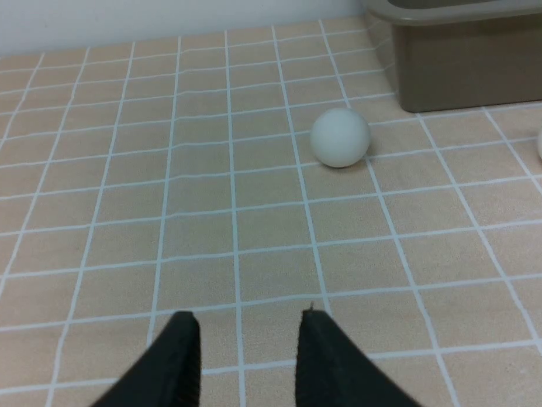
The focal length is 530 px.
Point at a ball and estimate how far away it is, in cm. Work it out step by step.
Position in the image: (341, 132)
Edge pixels: (310, 137), (370, 137)
Span in the image = 370 − 310 = 60 px
Real span ≈ 4.0 cm
Distance = focal length × real span ÷ span in the image = 530 × 4.0 ÷ 60 = 35.3 cm
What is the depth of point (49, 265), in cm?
33.3
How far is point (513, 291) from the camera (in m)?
0.28
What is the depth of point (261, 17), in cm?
54.7
